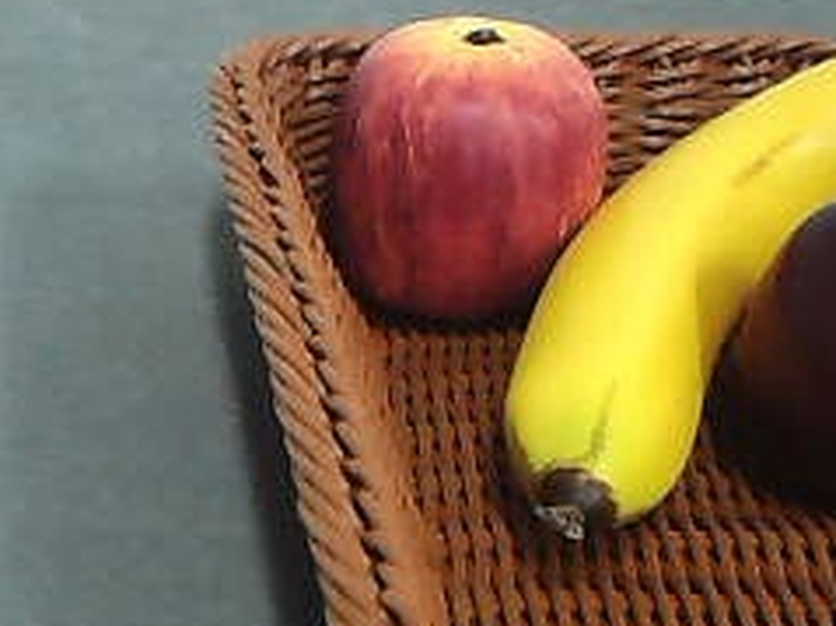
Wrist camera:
Is the red apple seen at 466,159's width under 0.03 m? Answer yes or no. Answer: no
Estimate how far from the lens the red apple seen at 466,159 is. Give it in metres. Number only. Answer: 0.377
At what distance from the camera does the banana appear? Give it in metres. Number only. Answer: 0.353
How far apart are the banana seen at 648,288 and the red apple seen at 466,159 in real space, point to point? Give it in metres. Number only. Answer: 0.055
